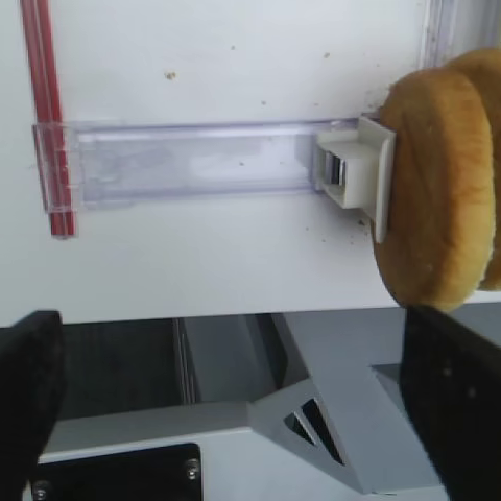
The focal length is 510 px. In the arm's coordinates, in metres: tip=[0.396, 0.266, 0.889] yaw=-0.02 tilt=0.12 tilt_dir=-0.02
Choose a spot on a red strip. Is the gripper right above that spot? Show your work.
Red strip: pixel (38, 30)
Where the gripper would land: (198, 189)
Gap right in the picture ≈ -0.061 m
Gap up in the picture ≈ 0.069 m
Picture right, in the arm's axes = (cos(yaw), sin(yaw)) = (cos(-0.02), sin(-0.02)) = (1.000, -0.020)
Picture up, in the arm's axes = (-sin(yaw), cos(yaw)) = (0.020, 1.000)
Move = gap right × picture right + gap up × picture up = -0.061 × (1.000, -0.020) + 0.069 × (0.020, 1.000) = (-0.060, 0.070) m
Goal = tip + move = (0.396, 0.266) + (-0.060, 0.070) = (0.336, 0.336) m
Length of the move = √((-0.060)² + 0.070²) = 0.092 m
Lined up (within 0.02 m)? 0.092 ≥ 0.02, so no
